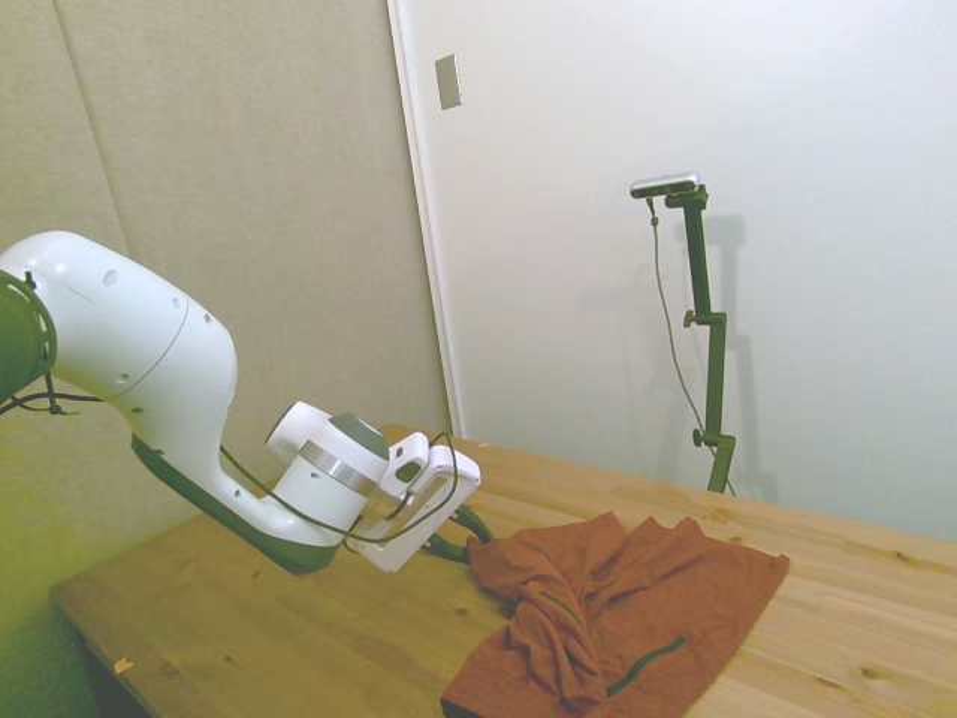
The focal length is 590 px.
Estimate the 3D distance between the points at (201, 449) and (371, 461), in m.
0.181
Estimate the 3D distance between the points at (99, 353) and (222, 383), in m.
0.097
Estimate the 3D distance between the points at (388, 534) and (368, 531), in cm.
2.7
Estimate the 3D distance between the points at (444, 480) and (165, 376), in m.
0.389
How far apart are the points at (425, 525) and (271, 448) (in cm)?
22.8
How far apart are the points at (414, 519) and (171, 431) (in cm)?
37.0
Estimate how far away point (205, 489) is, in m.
0.544
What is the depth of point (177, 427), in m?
0.501
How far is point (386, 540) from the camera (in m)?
0.800
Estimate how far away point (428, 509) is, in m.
0.783
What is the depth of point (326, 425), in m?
0.659
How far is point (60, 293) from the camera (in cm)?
41.9
